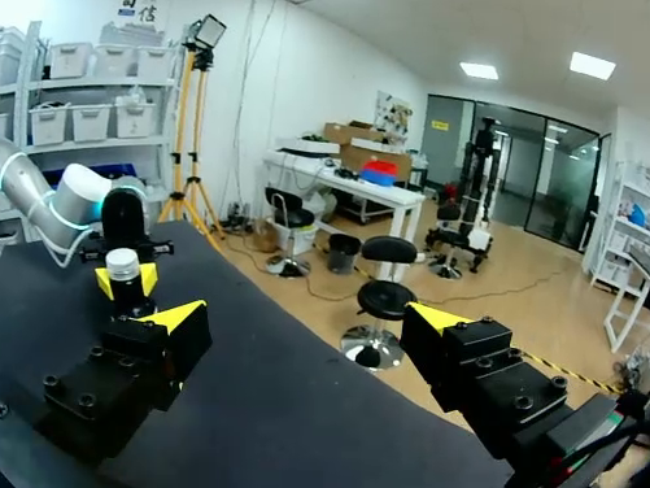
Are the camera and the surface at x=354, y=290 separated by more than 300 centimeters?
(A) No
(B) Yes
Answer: (A) No
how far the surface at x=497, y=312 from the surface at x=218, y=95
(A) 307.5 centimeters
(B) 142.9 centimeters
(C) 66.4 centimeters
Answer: (A) 307.5 centimeters
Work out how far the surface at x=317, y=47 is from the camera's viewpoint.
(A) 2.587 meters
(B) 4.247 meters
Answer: (A) 2.587 meters
